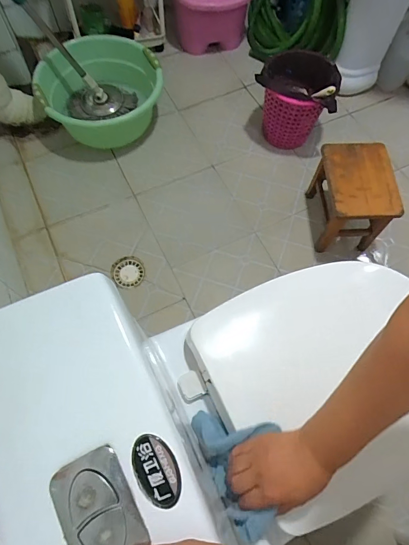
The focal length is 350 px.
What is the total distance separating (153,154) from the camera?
3.960 ft

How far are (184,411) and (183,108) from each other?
113.2 centimetres

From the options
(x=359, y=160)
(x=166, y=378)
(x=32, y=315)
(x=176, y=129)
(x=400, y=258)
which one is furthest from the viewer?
(x=176, y=129)

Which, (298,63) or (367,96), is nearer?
(298,63)

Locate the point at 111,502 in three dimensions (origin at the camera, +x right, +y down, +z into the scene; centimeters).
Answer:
(-6.2, 15.3, 23.4)

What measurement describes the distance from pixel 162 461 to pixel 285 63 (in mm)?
1143

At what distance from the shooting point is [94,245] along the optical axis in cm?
106.7

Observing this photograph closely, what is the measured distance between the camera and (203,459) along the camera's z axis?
519 mm

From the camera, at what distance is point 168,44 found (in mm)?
1342

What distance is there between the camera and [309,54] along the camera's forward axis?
104.2 centimetres

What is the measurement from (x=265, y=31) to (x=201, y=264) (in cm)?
99.7

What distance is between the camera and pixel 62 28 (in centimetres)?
139.1

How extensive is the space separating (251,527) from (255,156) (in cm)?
105.2

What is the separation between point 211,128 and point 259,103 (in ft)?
0.707

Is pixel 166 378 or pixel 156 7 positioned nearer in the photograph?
pixel 166 378

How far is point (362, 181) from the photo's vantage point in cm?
94.4

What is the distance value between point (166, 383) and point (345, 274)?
0.357 m

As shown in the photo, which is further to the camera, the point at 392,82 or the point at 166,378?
the point at 392,82

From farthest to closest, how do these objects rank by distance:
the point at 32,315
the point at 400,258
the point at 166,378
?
1. the point at 400,258
2. the point at 166,378
3. the point at 32,315

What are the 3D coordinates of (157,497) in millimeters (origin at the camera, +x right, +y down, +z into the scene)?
(-32, 154, 239)

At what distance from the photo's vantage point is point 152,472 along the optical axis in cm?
24.5

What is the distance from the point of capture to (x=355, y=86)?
1326 mm

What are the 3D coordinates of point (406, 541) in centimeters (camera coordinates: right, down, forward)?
(44.2, 58.8, 76.4)
